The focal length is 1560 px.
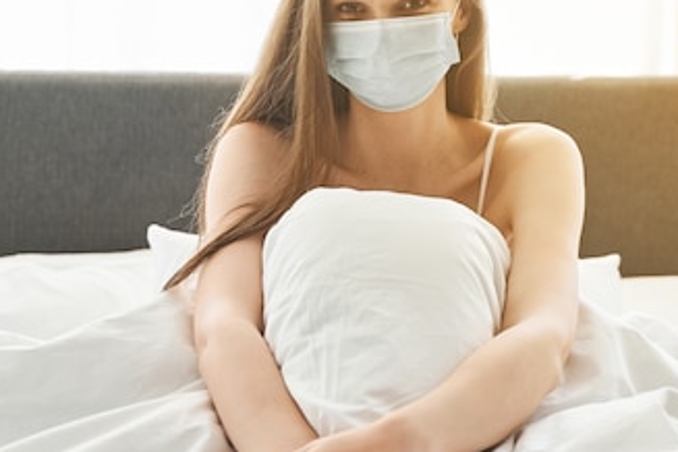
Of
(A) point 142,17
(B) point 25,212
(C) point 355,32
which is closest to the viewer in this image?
(C) point 355,32

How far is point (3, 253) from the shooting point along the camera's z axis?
2.43 metres

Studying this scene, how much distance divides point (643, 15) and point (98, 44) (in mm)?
1019

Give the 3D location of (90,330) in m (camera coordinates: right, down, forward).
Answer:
(-0.28, 0.12, 1.75)

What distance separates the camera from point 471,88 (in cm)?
218

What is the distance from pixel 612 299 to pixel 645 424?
736mm

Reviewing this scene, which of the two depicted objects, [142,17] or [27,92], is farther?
[142,17]

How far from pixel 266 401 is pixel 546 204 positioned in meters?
0.50

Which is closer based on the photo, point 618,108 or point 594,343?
point 594,343

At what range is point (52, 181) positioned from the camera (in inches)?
95.4

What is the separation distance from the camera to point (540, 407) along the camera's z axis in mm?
1647

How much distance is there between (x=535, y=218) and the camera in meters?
1.91

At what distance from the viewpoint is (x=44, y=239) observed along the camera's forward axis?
2423 millimetres

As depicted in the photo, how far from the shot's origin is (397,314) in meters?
1.63

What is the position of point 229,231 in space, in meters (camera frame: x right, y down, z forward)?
(-0.13, 0.01, 1.91)

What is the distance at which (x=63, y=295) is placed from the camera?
2179 mm

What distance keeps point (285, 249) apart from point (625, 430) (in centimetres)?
49

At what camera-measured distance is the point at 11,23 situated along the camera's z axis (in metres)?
2.90

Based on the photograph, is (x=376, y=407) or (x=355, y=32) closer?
(x=376, y=407)

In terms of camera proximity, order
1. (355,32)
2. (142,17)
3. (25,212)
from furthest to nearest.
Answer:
(142,17), (25,212), (355,32)

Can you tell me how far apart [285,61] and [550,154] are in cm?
37

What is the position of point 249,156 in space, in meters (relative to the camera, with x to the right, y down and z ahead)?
(-0.11, -0.09, 2.02)

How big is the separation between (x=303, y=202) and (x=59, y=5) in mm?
1268
